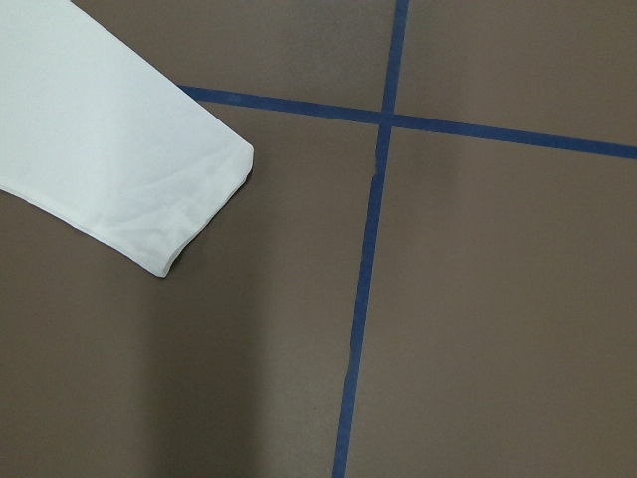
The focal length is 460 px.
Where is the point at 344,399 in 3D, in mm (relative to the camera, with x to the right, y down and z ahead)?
(20, 128, 363)

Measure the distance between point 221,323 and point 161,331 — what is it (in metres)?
0.047

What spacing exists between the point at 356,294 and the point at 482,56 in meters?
0.212

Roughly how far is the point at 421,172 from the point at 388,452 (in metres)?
0.223

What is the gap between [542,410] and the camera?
0.366 meters

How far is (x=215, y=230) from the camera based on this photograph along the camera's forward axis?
14.24 inches

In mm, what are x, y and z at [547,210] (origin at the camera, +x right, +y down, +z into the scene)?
(181, -21, 364)

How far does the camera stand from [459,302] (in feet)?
1.194

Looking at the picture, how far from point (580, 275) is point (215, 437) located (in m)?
0.316

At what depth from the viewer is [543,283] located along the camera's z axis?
0.365 metres

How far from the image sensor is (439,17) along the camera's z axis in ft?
1.187

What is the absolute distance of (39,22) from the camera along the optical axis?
358 millimetres

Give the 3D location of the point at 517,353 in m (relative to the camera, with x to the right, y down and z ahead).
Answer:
(0.156, 0.092, 0.365)

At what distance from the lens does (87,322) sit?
1.180ft

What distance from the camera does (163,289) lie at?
360mm

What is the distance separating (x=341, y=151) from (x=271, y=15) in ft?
0.394

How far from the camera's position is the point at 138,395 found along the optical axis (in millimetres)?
361

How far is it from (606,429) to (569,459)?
0.125 ft
